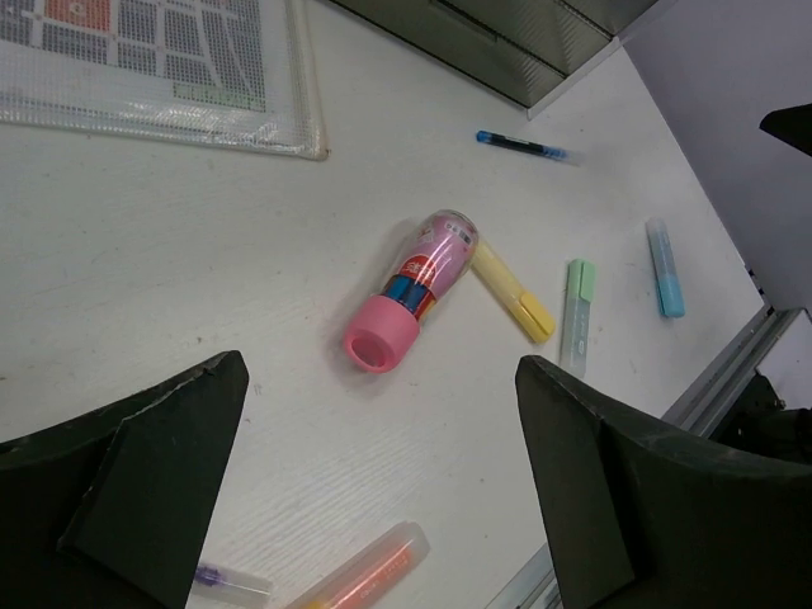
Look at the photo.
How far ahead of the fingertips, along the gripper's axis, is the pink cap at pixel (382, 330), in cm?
10.5 centimeters

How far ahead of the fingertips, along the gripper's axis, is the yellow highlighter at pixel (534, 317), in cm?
17.6 centimeters

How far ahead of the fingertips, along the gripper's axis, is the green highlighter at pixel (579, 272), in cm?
24.2 centimeters

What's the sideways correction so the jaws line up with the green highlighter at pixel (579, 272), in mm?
175 millimeters to the right

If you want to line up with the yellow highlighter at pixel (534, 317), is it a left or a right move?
Right

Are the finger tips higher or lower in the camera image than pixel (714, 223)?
Lower

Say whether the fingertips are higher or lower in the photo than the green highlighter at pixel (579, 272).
Lower

